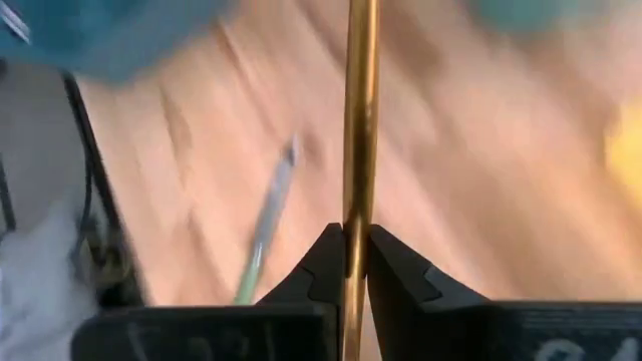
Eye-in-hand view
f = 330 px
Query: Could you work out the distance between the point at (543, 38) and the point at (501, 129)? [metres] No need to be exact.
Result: They're about 0.09 m apart.
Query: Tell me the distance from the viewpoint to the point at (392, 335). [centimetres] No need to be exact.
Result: Roughly 7 cm from the viewpoint.
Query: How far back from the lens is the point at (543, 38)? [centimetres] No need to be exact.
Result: Roughly 28 cm.
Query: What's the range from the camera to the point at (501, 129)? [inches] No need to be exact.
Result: About 11 in from the camera.
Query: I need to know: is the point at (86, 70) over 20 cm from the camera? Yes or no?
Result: yes
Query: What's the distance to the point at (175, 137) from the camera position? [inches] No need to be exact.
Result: 15 in, roughly.
